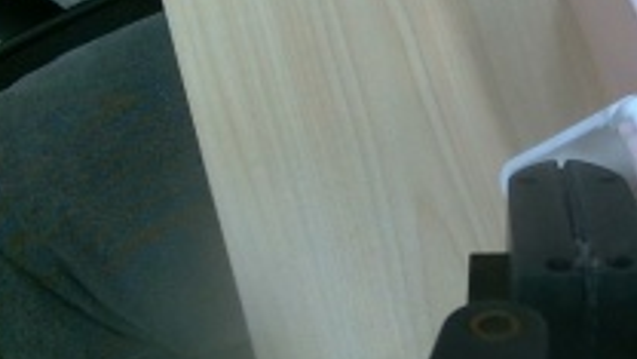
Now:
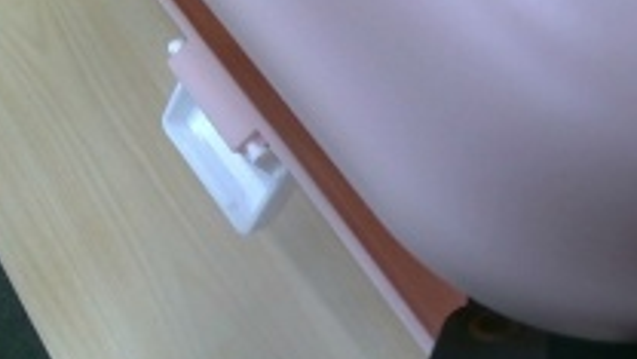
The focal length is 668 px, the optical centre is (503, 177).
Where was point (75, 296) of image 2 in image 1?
[275, 185]
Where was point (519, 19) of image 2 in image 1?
out of view
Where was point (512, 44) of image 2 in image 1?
out of view
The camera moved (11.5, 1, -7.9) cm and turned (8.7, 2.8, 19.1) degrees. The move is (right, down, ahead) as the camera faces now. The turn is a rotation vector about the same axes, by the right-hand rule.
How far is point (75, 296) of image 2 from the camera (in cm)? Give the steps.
Same point in image 1: (275, 185)
Lens distortion: small
Without the rotation = (275, 185) rotated by (-8.7, -2.8, -19.1) degrees = (266, 370)
Shift in x = 266 - 75 = 191 px
Pixels from centre = 266 - 503 = -237 px
Depth = (focal length * move right - pixels from centre * move ahead) / shift = (668 * 11.5 - (-237) * (-7.9)) / 191 = (7682 - 1872.3) / 191 = 5809.7 / 191 = 30.4 cm
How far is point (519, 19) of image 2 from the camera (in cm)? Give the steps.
Same point in image 1: out of view, so can't triangulate
Depth ~ 8.7 cm
